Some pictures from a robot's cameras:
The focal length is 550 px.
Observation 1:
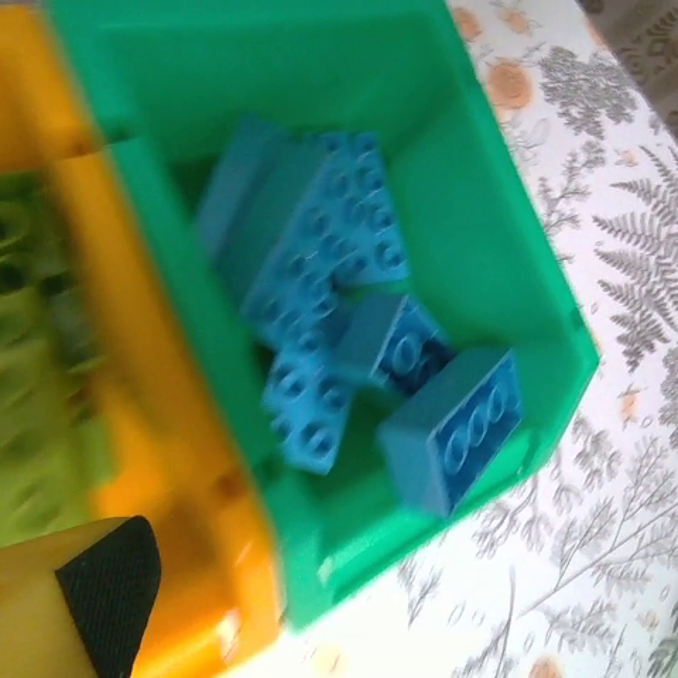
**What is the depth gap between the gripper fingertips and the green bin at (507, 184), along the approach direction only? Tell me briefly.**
Estimated 12.0 cm.

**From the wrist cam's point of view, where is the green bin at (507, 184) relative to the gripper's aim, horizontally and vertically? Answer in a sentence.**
Move the gripper 3.0 cm right and 3.8 cm up.

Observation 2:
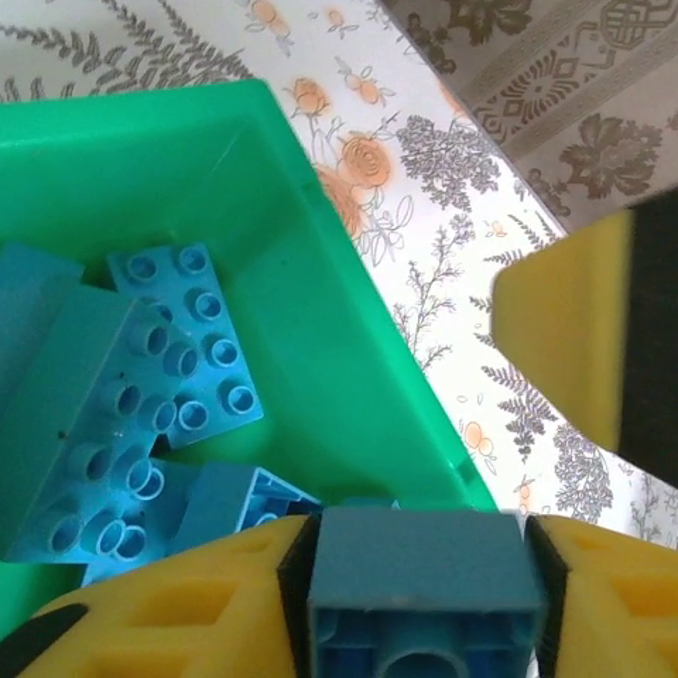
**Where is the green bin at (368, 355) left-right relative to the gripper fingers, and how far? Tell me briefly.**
Roughly 1.5 cm left for the green bin at (368, 355).

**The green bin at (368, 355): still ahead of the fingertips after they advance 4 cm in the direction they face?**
yes

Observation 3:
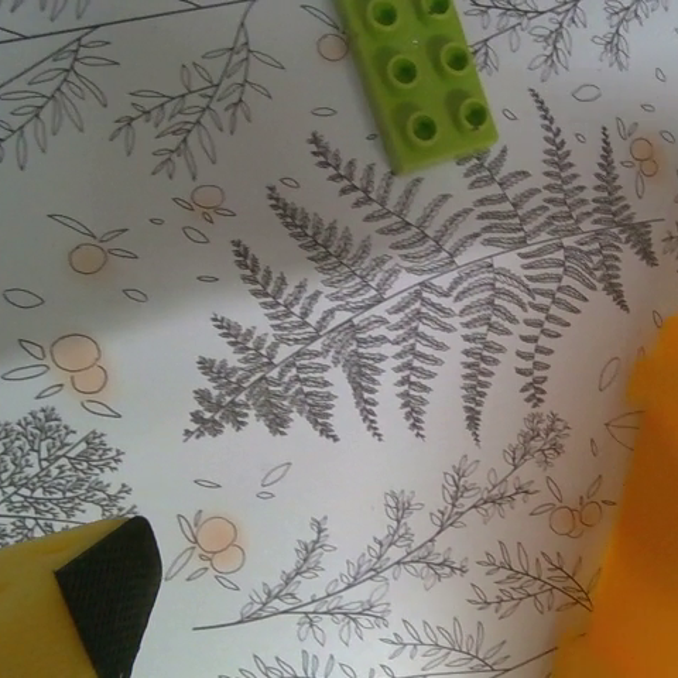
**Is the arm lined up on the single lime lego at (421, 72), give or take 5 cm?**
no

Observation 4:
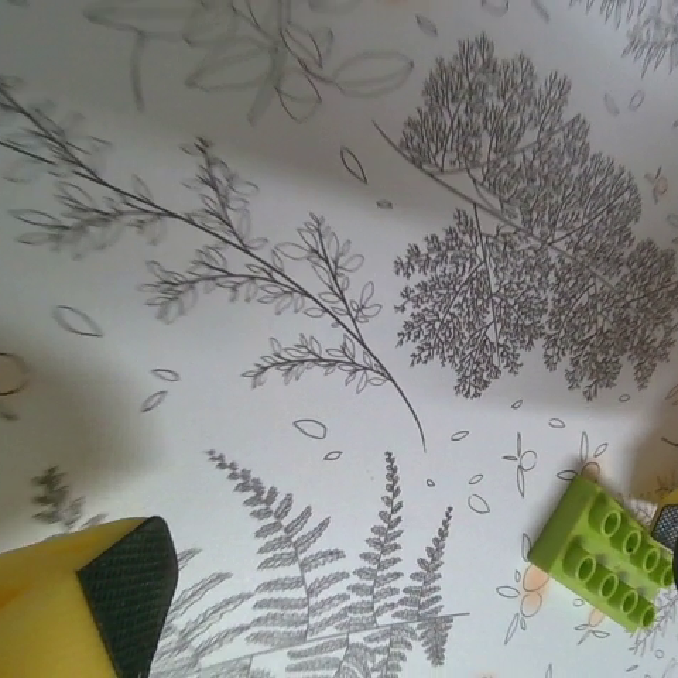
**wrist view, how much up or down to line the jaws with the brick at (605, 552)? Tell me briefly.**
6.9 cm down.

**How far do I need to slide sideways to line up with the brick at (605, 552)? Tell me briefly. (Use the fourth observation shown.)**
6.1 cm right, more or less.

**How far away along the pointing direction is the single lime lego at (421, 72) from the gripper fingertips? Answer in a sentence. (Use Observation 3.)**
It's 10.2 cm.

